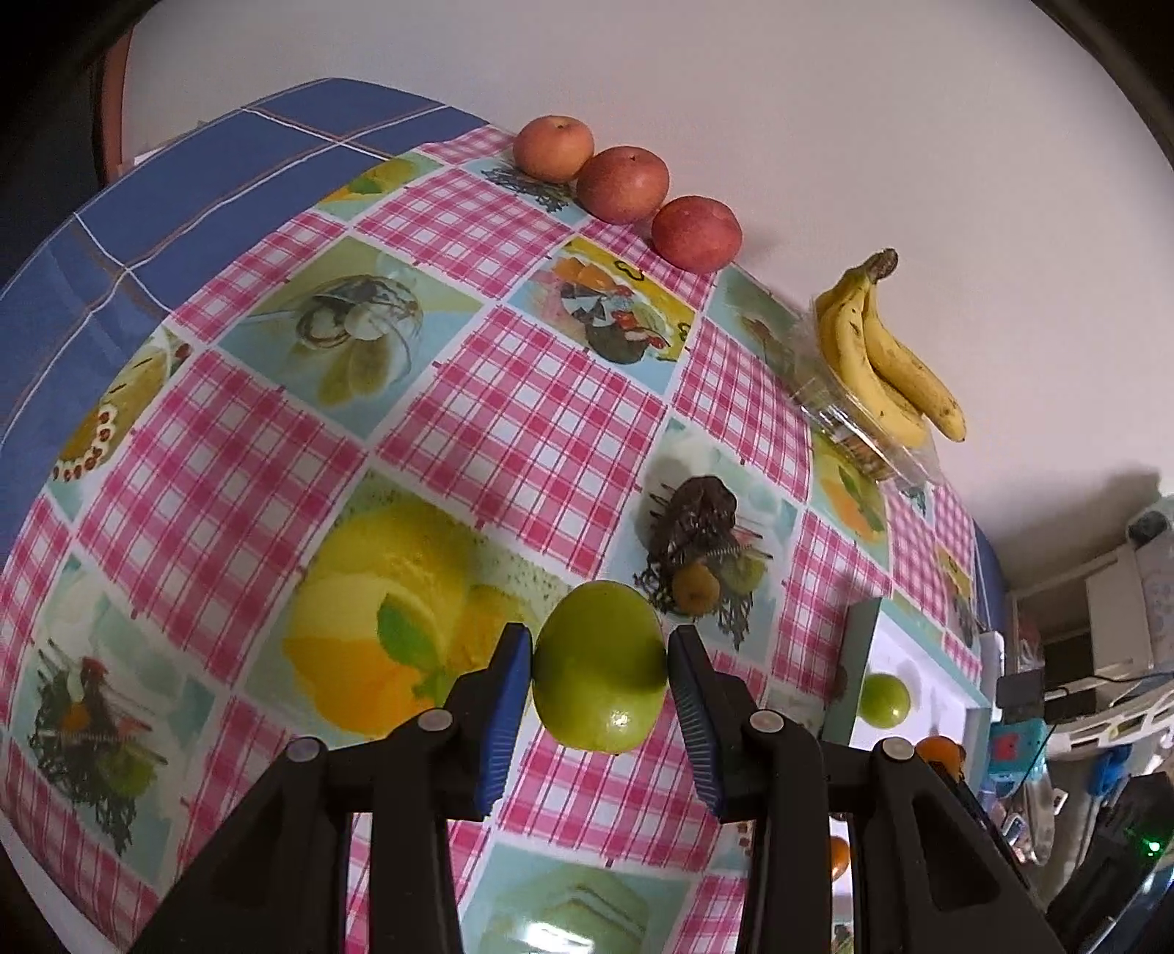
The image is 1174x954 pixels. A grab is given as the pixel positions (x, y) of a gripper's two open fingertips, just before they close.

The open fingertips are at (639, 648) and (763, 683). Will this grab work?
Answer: No

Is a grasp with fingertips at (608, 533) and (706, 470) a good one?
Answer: No

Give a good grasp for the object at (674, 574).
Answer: [[634, 524], [725, 563]]

